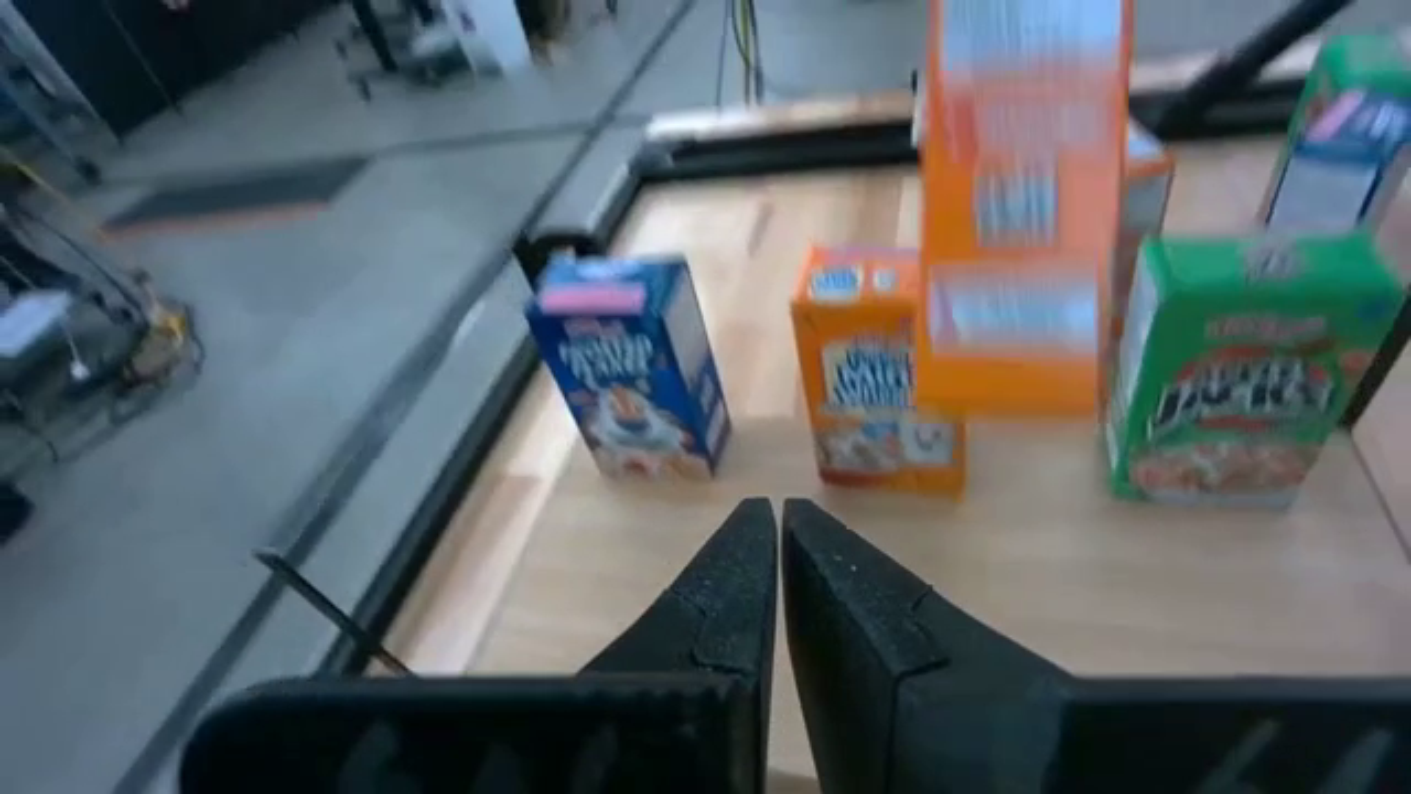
Hit the small green cardboard cereal box at (1262, 312) from its right side, as seen in the image: would it move toward the picture's middle?
Options: yes | no
Answer:
yes
For someone standing in front of the camera and facing it, is the small green cardboard cereal box at (1262, 312) to their left or right?
Options: left | right
Answer:
left
